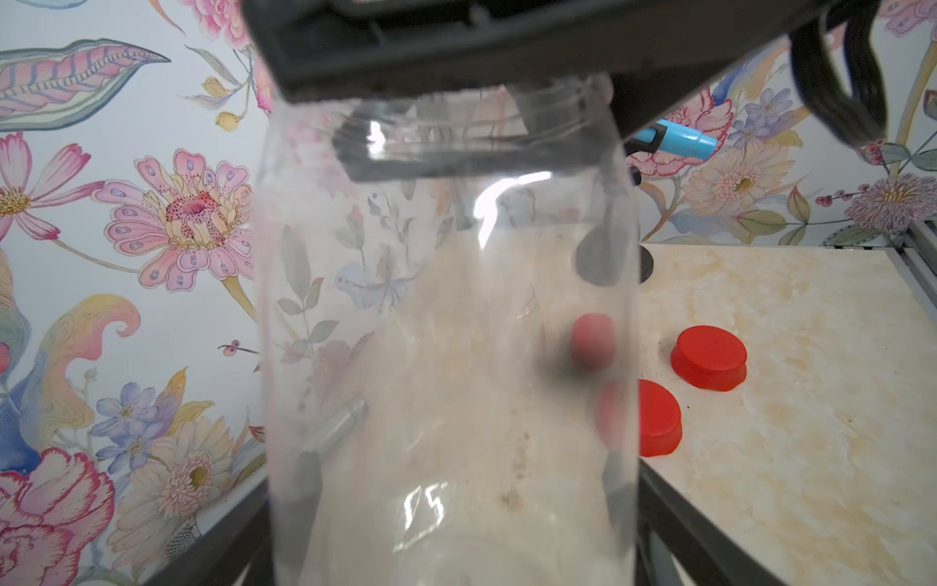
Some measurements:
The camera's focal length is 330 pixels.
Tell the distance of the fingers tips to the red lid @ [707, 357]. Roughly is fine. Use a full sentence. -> The red lid @ [707, 357] is located 390 millimetres from the end effector's fingertips.
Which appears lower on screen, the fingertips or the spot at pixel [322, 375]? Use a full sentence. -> In the image, the fingertips appear lower than the spot at pixel [322, 375].
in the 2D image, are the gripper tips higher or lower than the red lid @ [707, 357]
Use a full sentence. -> The gripper tips are lower in the 2D image.
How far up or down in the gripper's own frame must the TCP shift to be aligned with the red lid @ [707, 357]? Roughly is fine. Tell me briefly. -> It's 147 millimetres down.
